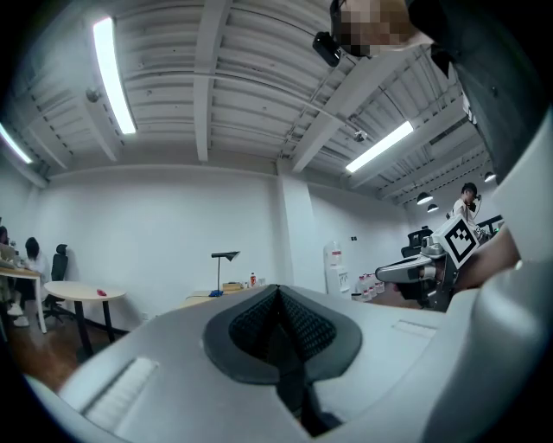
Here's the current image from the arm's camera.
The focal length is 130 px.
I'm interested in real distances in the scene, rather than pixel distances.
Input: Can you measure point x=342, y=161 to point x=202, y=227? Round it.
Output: 3.1 m
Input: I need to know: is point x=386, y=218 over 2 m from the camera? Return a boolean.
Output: true
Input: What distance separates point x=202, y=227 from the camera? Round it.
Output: 1.7 m
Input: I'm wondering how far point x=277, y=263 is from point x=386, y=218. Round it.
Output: 4.5 m
